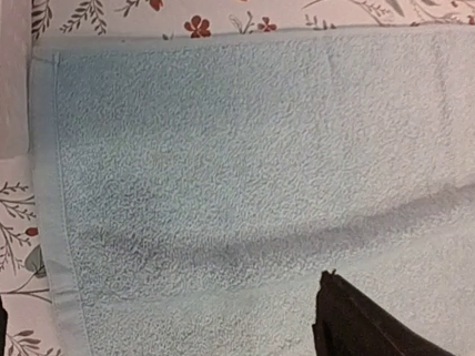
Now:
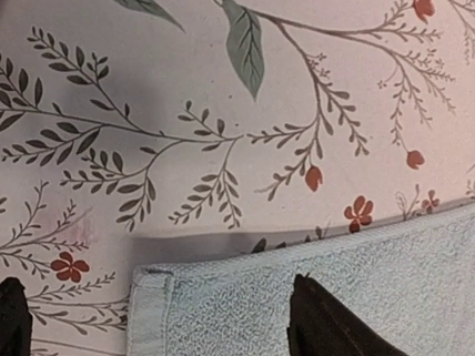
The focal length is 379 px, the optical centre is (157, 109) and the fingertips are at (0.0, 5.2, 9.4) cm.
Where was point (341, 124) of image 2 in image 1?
out of view
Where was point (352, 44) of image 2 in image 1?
out of view
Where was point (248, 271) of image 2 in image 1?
[111, 55]
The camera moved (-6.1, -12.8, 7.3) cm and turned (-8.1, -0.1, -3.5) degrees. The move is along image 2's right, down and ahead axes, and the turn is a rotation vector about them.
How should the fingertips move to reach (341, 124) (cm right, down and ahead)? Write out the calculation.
In image 1: out of view, so can't triangulate
Depth by eye: about 14.8 cm
Right of the camera: about 7.8 cm
Down from the camera: about 0.7 cm
Offset = (right, down, depth) - fingertips = (7.8, 0.7, 14.8) - (0.0, 5.2, 9.4) = (7.8, -4.5, 5.4) cm
Would the fingertips close on that exact spot? no
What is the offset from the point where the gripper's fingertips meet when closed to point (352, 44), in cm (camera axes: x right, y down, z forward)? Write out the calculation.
In image 1: out of view, so can't triangulate
Depth by eye: about 14.7 cm
Right of the camera: about 8.4 cm
Down from the camera: about -2.8 cm
Offset = (right, down, depth) - fingertips = (8.4, -2.8, 14.7) - (0.0, 5.2, 9.4) = (8.4, -8.0, 5.3) cm
Would the fingertips close on that exact spot? no
